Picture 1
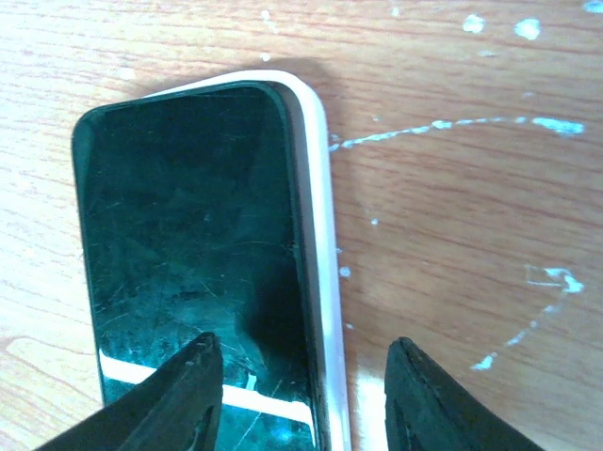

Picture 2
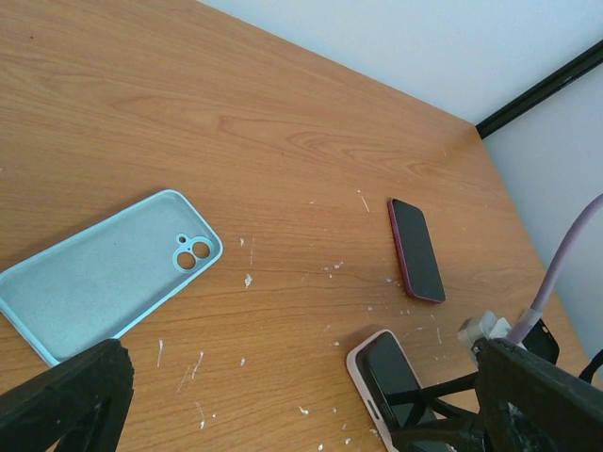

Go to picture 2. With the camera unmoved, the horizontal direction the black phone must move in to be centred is left.
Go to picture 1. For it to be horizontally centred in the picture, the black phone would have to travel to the right.
